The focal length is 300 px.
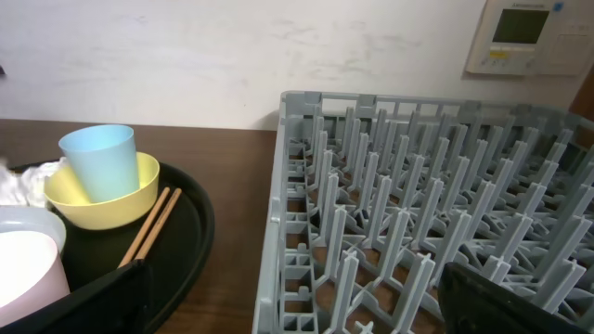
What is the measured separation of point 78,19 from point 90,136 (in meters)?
0.299

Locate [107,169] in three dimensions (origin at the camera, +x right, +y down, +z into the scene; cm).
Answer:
(-21.3, 0.4, 34.1)

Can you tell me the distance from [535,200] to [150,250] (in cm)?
41.8

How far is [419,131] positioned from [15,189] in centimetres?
60.6

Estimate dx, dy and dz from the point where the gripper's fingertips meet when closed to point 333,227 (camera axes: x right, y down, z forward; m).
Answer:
(0.033, 0.017, 0.160)

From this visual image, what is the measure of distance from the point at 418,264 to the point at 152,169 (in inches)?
12.80

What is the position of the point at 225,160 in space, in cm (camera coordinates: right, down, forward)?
(-11.9, -1.0, 51.7)

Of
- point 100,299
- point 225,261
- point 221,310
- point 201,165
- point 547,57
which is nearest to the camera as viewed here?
point 100,299

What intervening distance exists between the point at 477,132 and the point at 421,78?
0.150m

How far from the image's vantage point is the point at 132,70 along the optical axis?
571 mm

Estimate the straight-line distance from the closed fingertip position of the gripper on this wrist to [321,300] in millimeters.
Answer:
193

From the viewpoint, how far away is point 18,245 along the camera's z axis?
22.0 centimetres

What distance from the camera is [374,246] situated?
0.333 m

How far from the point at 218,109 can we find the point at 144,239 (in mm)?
343

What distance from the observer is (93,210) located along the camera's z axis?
1.052 feet

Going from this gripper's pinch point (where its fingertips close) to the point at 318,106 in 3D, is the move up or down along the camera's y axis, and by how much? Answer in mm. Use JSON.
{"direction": "up", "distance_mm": 138}

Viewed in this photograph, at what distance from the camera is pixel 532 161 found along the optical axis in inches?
19.96

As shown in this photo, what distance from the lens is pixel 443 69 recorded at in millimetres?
576

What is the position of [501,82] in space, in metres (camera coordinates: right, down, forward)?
(0.410, -0.166, 0.590)

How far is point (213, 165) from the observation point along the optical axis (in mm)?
499

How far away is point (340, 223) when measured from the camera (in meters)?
0.249

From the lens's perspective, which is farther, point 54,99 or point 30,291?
point 54,99

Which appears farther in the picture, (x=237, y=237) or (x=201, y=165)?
(x=201, y=165)

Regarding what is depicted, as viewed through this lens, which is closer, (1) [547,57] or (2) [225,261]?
(2) [225,261]

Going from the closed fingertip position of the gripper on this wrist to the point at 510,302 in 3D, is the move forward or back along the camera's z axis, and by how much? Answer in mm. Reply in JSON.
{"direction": "back", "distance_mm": 28}

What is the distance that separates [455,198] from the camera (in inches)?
14.93

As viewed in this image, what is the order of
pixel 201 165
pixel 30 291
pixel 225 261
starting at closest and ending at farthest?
pixel 30 291 < pixel 225 261 < pixel 201 165
